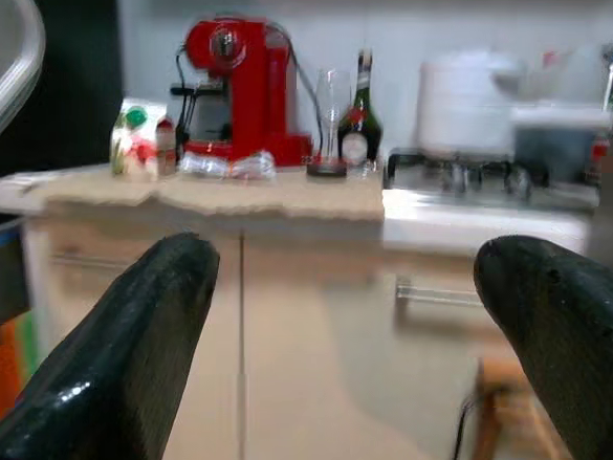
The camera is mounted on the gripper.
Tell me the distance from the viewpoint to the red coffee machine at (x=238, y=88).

78.8 cm.

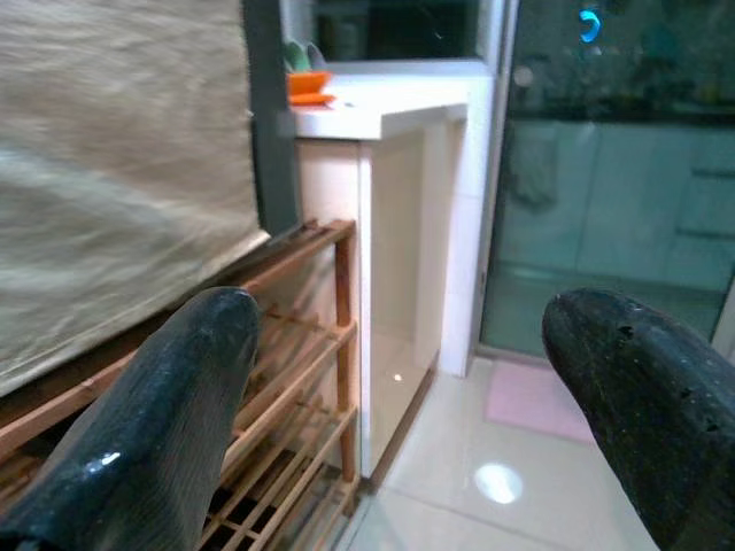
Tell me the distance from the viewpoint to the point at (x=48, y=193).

30.0 cm.

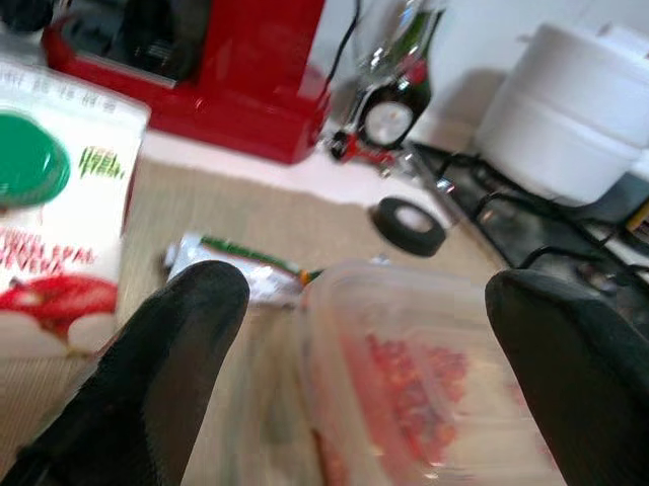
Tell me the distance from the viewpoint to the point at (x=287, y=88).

38.1 cm.

